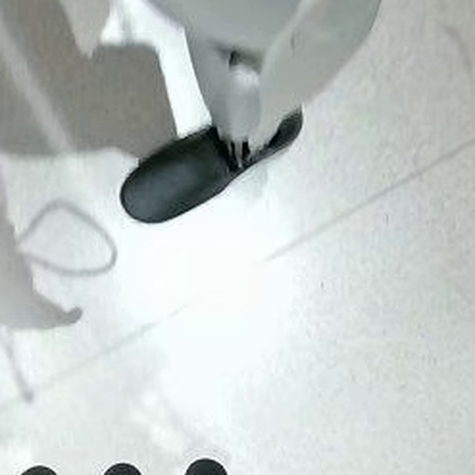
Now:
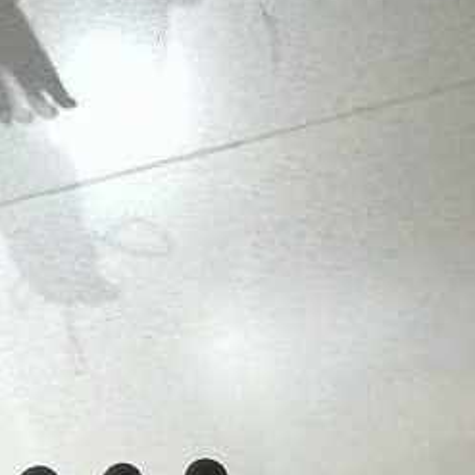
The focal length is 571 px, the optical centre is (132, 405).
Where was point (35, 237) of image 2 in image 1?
[253, 309]
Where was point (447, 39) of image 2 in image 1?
out of view
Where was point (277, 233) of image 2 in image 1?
out of view
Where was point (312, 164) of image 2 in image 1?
out of view
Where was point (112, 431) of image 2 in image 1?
out of view
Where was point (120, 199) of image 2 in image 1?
[334, 245]
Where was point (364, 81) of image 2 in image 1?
out of view
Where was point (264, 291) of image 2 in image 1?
out of view
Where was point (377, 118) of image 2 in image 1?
out of view
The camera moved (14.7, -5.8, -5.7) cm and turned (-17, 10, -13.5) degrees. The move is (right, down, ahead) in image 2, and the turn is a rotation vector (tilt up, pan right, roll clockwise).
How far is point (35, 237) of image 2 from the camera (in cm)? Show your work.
In image 1: (253, 309)
Lens distortion: small
Without the rotation = (253, 309) rotated by (17, -10, 13.5) degrees = (199, 149)
Shift in x = 199 - 35 = 164 px
Pixels from centre = 199 - 132 = 67 px
Depth = (focal length * move right - pixels from centre * move ahead) / shift = (571 * 14.7 - 67 * (-5.7)) / 164 = (8393.7 - (-381.9)) / 164 = 8775.6 / 164 = 53.5 cm
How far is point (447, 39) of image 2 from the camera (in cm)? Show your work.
In image 1: out of view, so can't triangulate
Depth ≈ 46.8 cm
